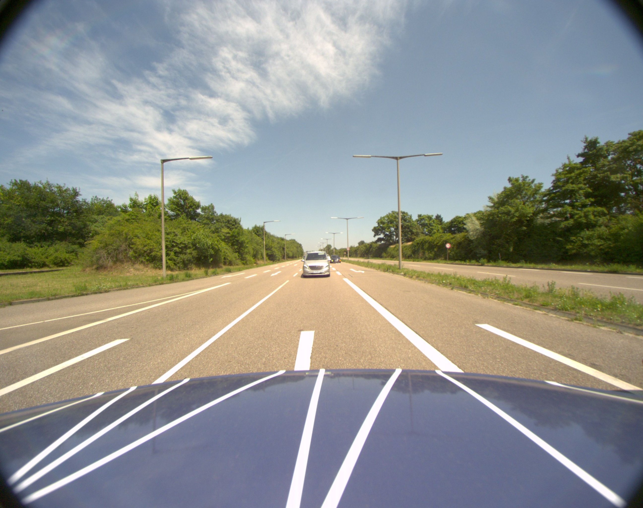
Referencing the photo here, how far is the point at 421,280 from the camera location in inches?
486

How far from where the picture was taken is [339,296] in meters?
9.10

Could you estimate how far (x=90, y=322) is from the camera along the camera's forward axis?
6425 mm

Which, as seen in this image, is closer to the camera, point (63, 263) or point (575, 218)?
point (575, 218)

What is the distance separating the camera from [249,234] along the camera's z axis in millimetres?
45572

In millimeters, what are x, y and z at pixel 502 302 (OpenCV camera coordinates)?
(5394, 1366, 6768)

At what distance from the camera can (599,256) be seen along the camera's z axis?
16.7 meters

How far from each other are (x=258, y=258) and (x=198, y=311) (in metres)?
44.7

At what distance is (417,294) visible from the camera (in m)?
8.99

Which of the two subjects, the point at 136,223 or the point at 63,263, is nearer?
the point at 136,223

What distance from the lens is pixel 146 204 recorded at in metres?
27.9

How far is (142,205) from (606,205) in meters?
46.7

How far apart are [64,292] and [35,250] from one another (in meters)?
32.0

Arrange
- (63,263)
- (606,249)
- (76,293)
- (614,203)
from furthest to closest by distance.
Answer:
1. (63,263)
2. (614,203)
3. (606,249)
4. (76,293)

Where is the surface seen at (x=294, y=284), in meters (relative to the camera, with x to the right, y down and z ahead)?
(-1.69, 1.63, 13.28)

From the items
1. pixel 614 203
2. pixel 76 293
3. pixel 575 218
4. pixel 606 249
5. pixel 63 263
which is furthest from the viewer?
pixel 63 263

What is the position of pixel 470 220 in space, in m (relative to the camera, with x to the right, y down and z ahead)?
(17.53, -4.30, 26.73)

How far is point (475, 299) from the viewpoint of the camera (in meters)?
7.84

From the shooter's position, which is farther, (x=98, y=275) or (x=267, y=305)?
(x=98, y=275)

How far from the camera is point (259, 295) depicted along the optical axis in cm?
984

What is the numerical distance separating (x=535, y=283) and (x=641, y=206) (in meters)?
17.4

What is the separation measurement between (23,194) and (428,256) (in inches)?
2495

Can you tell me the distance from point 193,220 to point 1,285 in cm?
1722
